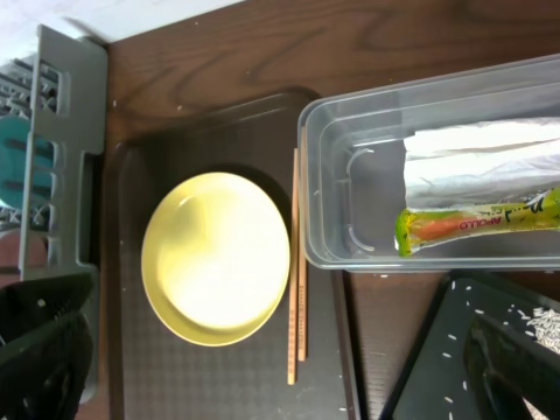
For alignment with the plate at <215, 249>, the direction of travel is left.
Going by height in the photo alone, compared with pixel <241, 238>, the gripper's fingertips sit lower.
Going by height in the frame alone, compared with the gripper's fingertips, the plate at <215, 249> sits higher.
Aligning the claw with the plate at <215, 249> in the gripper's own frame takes 6.7 centimeters left and 14.9 centimeters down.
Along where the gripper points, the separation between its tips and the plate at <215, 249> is 29.9 centimeters.
